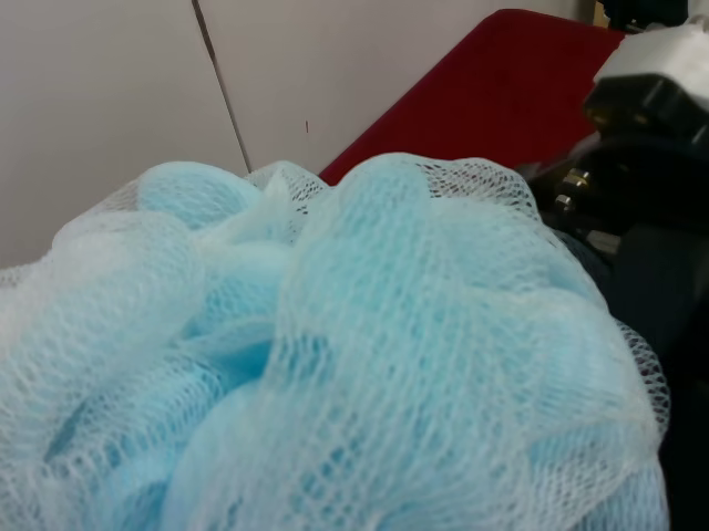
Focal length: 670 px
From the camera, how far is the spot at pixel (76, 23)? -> I'd estimate 10 in.
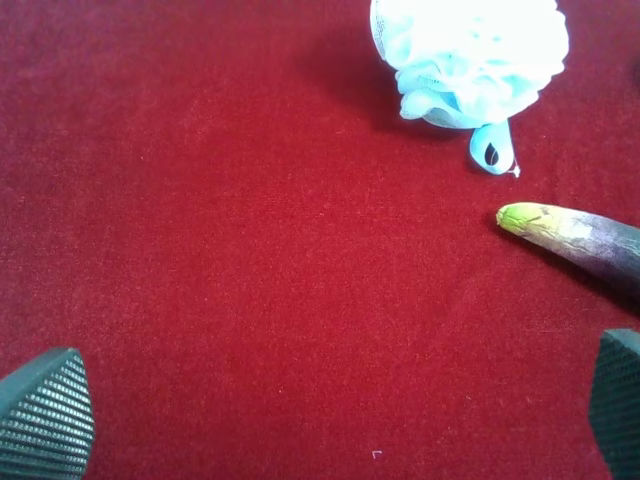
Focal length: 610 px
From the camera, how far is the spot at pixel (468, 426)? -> I'd estimate 14 in.
